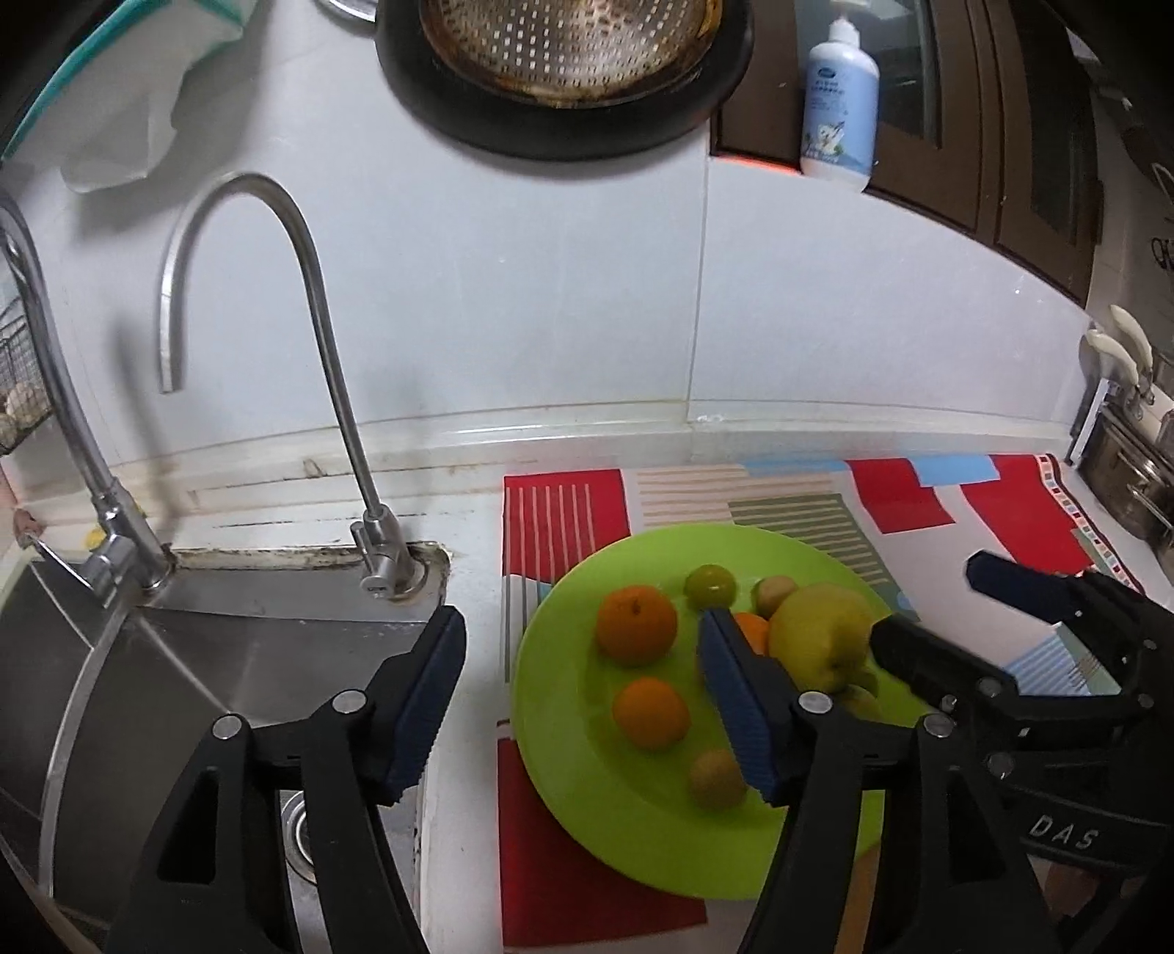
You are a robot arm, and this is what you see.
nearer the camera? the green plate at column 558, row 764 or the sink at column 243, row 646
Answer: green plate
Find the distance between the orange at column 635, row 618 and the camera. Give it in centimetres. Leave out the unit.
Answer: 21.5
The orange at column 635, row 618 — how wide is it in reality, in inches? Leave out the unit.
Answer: 1.7
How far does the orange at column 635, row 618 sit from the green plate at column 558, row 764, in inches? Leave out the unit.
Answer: 3.1
